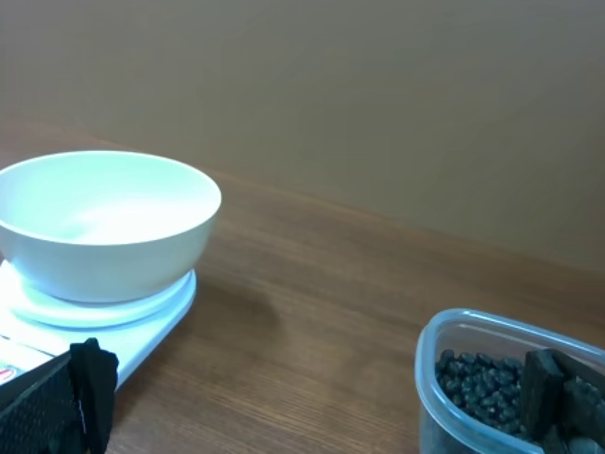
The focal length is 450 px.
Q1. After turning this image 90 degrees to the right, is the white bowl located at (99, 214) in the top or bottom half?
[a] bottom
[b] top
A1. [b]

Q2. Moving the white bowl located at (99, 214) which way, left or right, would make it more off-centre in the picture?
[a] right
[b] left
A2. [b]

